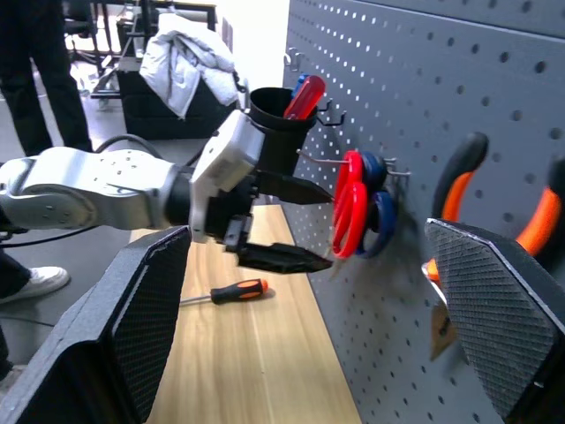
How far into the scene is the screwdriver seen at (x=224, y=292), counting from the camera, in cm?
~50.9 cm
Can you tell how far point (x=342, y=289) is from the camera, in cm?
~46.0 cm
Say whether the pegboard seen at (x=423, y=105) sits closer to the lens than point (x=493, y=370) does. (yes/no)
No
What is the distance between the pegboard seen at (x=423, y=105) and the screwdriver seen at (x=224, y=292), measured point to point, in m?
~0.367 m
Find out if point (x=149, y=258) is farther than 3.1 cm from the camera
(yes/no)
Yes
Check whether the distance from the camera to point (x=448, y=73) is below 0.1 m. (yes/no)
No
